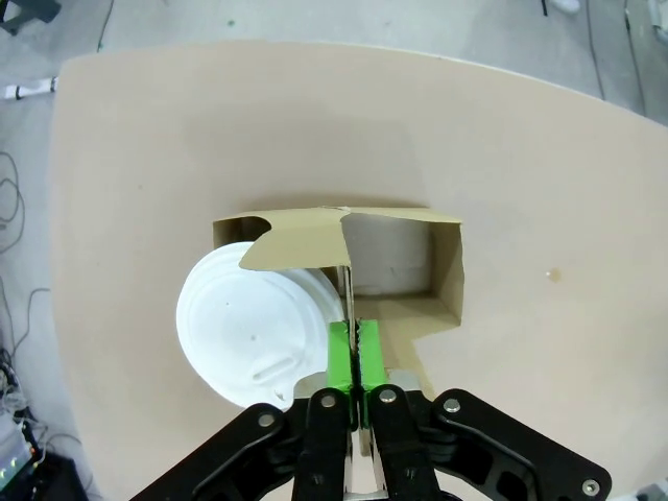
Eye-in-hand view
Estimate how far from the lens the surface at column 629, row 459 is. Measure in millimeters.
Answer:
414
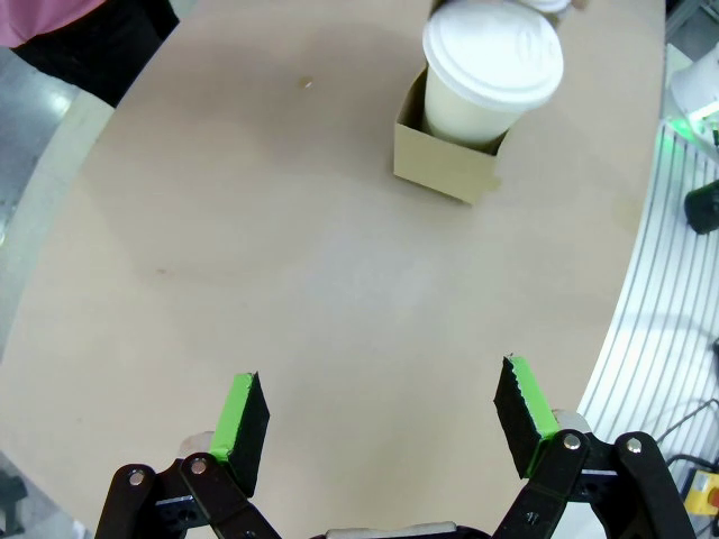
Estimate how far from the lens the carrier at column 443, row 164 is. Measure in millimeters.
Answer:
325
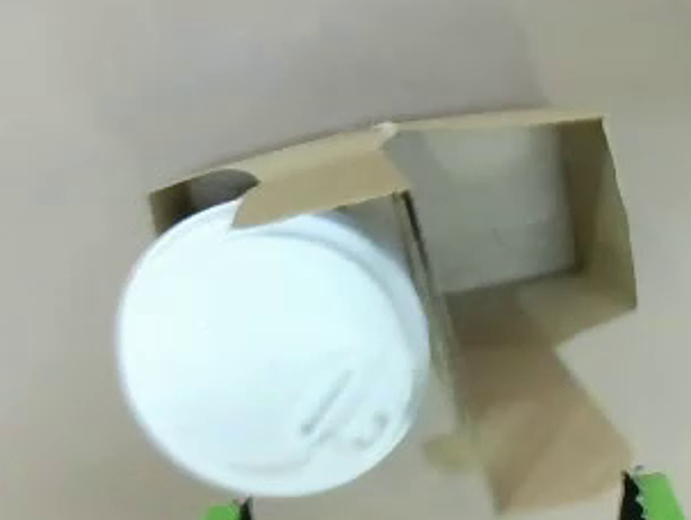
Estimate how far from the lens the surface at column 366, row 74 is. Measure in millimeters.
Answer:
383
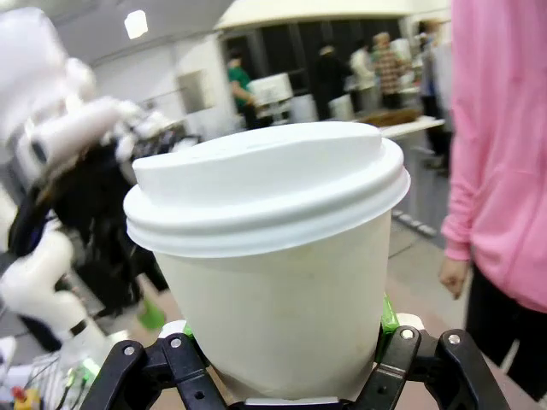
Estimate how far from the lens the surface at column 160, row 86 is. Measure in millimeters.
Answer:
5423
